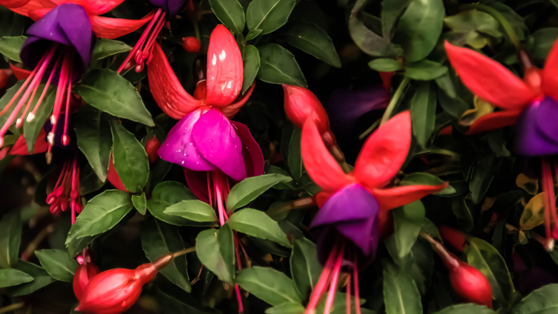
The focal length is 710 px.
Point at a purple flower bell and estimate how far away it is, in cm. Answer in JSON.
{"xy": [349, 223], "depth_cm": 15.3}
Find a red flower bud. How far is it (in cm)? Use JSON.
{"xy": [118, 288], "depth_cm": 17.9}
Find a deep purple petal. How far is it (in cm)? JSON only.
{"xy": [219, 144], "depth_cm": 16.9}
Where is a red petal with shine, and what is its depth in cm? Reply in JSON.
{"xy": [489, 78], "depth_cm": 15.0}
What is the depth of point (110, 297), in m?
0.178
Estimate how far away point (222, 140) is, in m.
0.169
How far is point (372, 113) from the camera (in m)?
0.185
